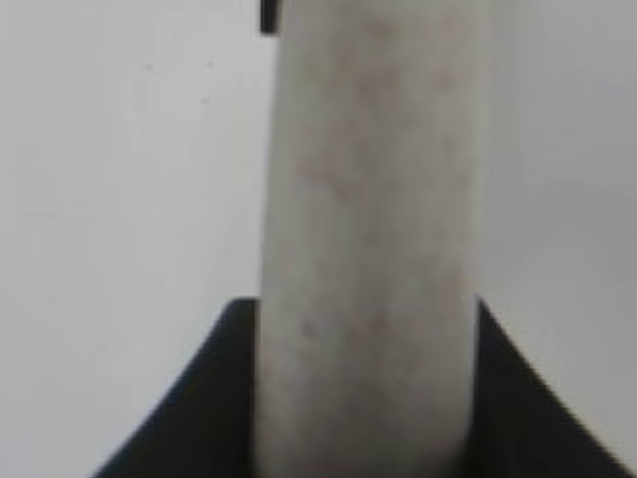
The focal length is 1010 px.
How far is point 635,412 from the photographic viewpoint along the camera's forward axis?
0.253 m

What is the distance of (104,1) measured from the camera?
208 mm

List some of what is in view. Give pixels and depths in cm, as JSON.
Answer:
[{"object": "pale knife handle", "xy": [375, 166], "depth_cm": 8.9}]

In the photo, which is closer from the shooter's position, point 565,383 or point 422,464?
point 422,464

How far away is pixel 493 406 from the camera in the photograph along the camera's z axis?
94 millimetres

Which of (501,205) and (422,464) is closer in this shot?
(422,464)

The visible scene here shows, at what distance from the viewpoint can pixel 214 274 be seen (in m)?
0.234

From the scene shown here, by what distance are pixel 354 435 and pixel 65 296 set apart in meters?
0.158

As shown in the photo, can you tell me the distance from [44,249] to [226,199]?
4.2 cm

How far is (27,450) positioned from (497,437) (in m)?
0.188

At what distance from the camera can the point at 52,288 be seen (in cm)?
23.5

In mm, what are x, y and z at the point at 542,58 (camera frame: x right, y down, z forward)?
(48, -39, 215)

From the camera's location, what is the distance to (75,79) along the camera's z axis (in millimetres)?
215

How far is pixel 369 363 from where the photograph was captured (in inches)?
3.52

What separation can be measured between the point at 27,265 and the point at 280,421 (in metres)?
0.153

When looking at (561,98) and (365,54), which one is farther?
(561,98)

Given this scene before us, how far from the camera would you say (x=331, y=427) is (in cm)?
9.0

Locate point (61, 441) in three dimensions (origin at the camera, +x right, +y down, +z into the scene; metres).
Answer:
(-0.062, 0.048, 0.252)
